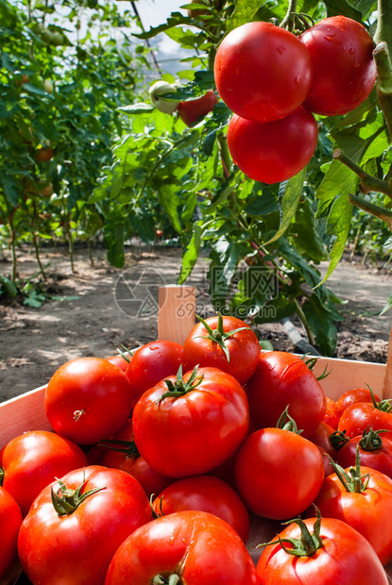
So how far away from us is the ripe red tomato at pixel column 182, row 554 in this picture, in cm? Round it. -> 34 centimetres
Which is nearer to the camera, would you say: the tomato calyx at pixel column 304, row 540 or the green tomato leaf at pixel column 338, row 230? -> The tomato calyx
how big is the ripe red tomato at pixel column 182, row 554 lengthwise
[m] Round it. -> 0.08 metres
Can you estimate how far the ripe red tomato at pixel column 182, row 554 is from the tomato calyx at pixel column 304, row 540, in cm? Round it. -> 8 centimetres
